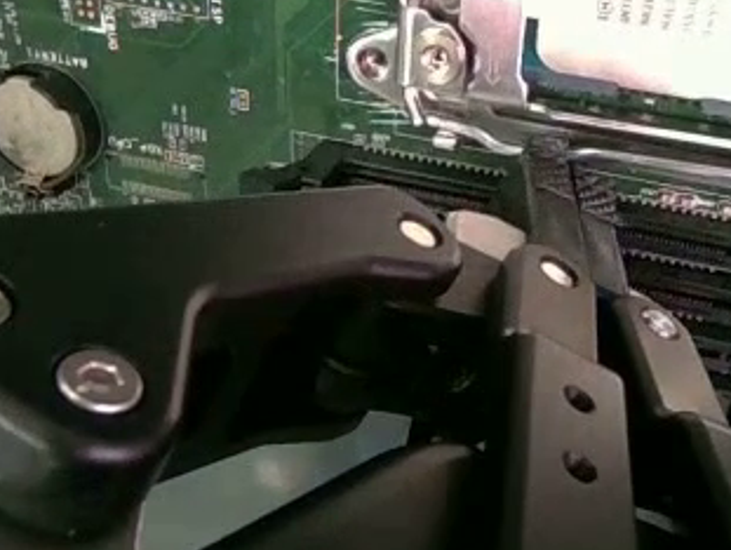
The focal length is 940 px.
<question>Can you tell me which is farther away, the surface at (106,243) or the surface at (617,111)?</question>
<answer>The surface at (617,111)</answer>
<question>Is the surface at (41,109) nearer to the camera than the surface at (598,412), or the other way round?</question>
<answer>The surface at (598,412)</answer>
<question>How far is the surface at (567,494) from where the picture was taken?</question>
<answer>7.7 cm</answer>
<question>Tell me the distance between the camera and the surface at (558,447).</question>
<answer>8.2 cm</answer>
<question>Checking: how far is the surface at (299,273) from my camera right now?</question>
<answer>9.6 cm</answer>
